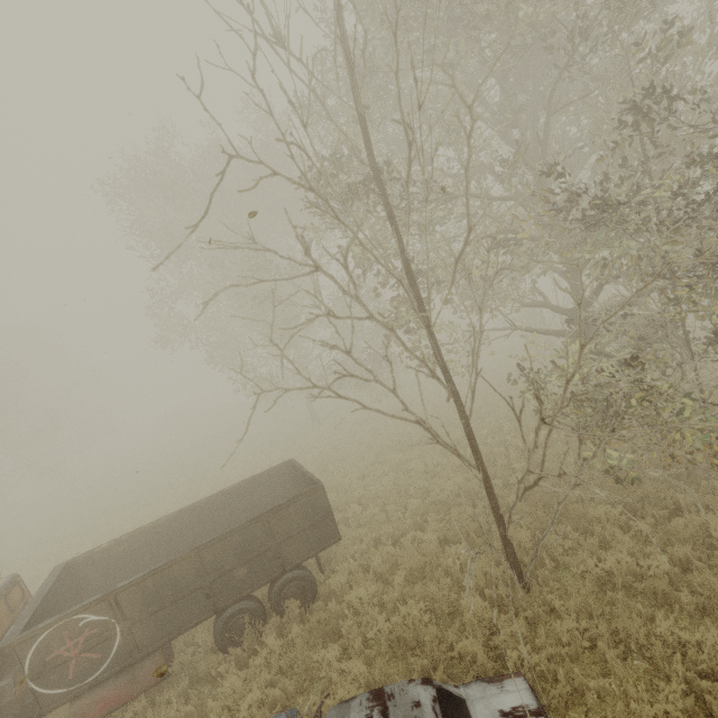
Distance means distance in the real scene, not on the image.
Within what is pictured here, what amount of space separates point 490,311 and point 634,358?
426 cm

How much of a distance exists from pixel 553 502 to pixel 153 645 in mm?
8898

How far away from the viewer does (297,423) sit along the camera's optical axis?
78.3 feet

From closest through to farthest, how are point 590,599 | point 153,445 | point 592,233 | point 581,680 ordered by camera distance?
point 581,680, point 590,599, point 592,233, point 153,445

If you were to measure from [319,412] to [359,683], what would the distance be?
20008mm

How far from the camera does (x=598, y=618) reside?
586 cm

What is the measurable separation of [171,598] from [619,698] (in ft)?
24.6

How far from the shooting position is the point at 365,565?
907 centimetres

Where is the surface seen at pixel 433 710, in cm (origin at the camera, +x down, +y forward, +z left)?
(419, 427, -89)

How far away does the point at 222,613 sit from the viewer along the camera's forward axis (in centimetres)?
742

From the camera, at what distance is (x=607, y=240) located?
791cm

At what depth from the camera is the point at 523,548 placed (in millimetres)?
7609

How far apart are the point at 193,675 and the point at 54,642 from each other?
269cm

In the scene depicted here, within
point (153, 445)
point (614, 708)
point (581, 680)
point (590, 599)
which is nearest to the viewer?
point (614, 708)

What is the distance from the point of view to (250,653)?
7.39 m

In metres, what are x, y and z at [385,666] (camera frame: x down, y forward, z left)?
(5.29, 6.17, -0.45)

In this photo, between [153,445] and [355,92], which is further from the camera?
[153,445]

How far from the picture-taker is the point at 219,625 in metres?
7.33

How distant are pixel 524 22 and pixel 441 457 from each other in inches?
459

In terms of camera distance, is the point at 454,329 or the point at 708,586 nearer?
the point at 708,586

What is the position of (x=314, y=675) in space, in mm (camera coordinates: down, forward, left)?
(5649, 6398, 790)

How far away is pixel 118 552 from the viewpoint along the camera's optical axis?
8.88m
